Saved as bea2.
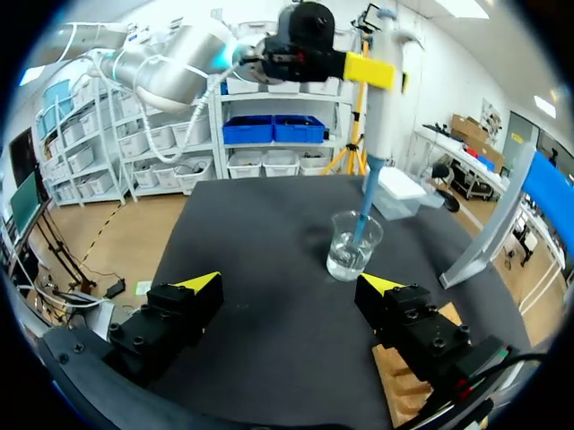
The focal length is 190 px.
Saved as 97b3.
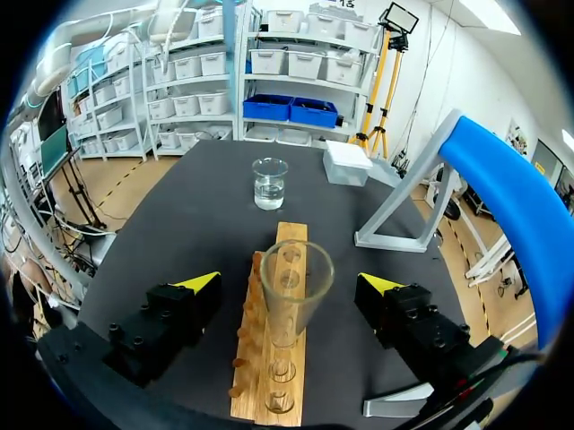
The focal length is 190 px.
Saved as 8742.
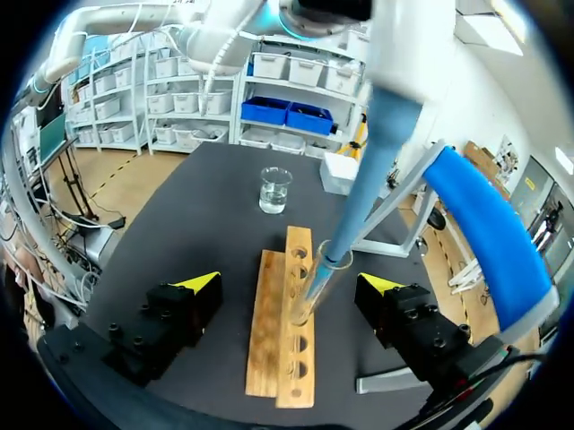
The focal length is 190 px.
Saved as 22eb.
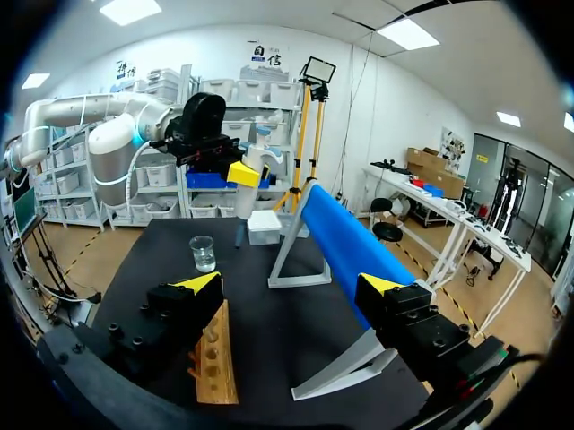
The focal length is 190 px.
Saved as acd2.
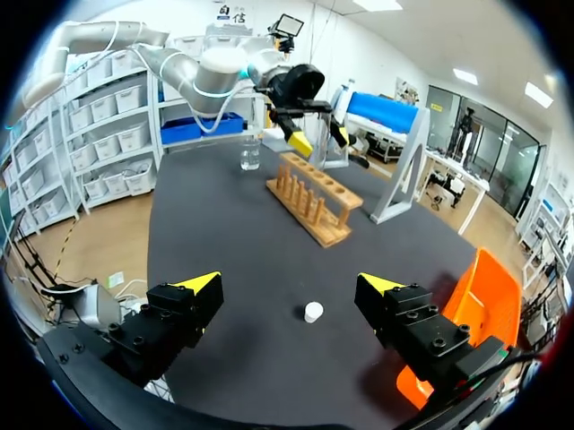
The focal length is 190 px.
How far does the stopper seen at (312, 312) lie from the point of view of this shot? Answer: Relative to the camera, the stopper seen at (312, 312) sits at a depth of 20 cm.
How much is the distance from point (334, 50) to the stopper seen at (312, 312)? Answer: From point (334, 50) to the stopper seen at (312, 312) it is 338 cm.
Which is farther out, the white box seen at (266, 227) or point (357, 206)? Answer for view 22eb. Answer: Between the white box seen at (266, 227) and point (357, 206), the one lying at greater depth is point (357, 206).
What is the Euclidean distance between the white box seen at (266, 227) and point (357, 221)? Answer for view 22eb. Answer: Going straight from the white box seen at (266, 227) to point (357, 221) covers 41 cm.
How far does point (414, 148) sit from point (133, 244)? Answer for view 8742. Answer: The distance separating point (133, 244) and point (414, 148) is roughly 295 cm.
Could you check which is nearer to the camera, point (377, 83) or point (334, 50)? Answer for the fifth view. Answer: Comparing point (377, 83) with point (334, 50), the nearer to the camera is point (334, 50).
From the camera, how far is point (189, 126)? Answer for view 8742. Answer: In camera coordinates, point (189, 126) has a depth of 187 cm.
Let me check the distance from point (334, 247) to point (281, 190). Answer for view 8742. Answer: Measured point to point, point (334, 247) and point (281, 190) are 29 cm apart.
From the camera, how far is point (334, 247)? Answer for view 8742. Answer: The picture puts point (334, 247) at a depth of 9 cm.
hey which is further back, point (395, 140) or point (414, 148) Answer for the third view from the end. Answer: Of point (395, 140) and point (414, 148), the one with the larger depth is point (414, 148).
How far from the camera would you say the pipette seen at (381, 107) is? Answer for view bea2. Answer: The pipette seen at (381, 107) sits 13 cm from the camera.
